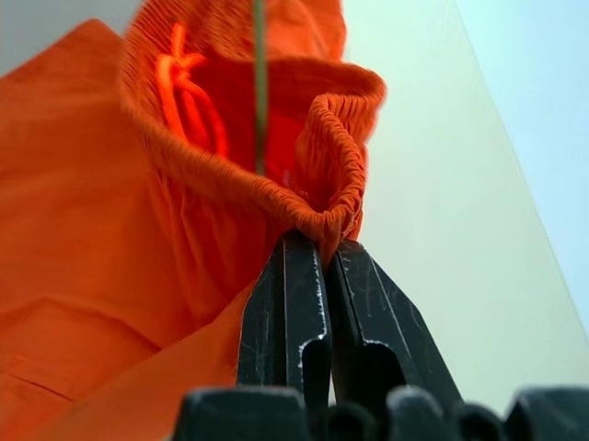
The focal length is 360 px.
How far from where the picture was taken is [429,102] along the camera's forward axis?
1.269 ft

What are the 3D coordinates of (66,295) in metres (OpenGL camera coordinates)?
(-0.121, -0.041, -0.194)

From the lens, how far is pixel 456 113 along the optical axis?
0.402m

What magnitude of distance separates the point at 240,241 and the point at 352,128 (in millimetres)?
52

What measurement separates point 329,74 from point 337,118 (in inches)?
1.74

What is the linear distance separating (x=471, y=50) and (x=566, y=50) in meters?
0.157

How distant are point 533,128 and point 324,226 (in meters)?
0.491

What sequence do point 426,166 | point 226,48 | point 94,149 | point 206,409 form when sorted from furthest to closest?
point 426,166
point 94,149
point 226,48
point 206,409

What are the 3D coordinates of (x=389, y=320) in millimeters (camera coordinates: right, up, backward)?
(17, -17, -62)

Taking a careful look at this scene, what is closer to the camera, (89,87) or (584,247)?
(89,87)

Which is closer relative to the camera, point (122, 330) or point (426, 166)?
point (122, 330)

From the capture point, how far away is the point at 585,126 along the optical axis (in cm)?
47.3

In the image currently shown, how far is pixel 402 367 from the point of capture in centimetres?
5.5

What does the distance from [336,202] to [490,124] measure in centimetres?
42.0

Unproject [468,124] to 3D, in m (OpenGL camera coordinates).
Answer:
(0.202, 0.108, -0.407)

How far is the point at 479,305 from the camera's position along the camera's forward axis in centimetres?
35.9

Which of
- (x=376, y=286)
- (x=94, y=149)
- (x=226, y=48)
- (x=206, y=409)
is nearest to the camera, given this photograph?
(x=206, y=409)

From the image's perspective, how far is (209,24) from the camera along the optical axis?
0.511 ft

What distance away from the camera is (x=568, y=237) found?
44.2 centimetres

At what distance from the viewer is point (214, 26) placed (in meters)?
0.156

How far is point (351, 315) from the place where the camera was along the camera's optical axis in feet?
0.206

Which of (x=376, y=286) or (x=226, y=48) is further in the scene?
(x=226, y=48)

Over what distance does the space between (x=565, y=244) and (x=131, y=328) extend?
0.489 metres
